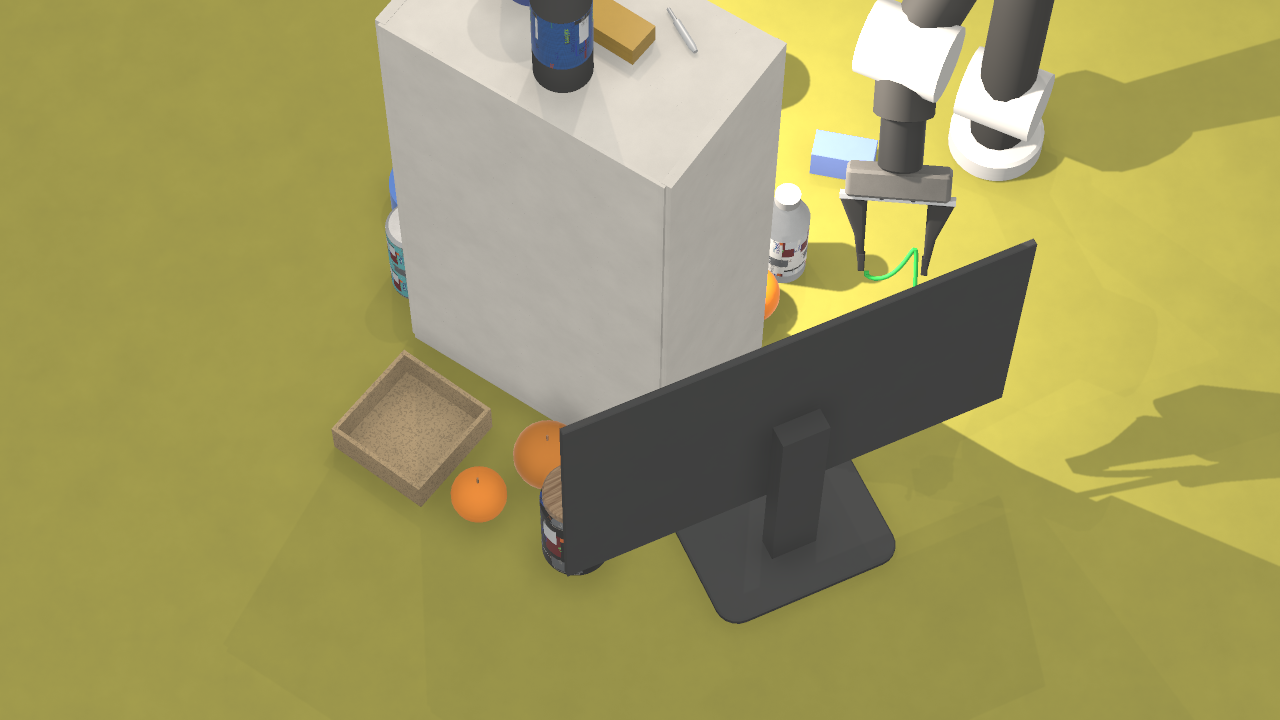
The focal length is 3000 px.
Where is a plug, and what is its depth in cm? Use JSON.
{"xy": [683, 32], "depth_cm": 295.0}
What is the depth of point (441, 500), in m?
3.400
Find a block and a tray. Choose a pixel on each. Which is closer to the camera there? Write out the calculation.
Block: pixel (621, 30), depth: about 293.1 cm
Tray: pixel (412, 428), depth: about 344.2 cm
Comparison: 293.1 < 344.2
Closer to the camera: block
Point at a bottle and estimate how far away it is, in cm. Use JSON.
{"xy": [788, 234], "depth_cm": 344.9}
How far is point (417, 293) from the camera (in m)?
3.404
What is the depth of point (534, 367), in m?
3.369
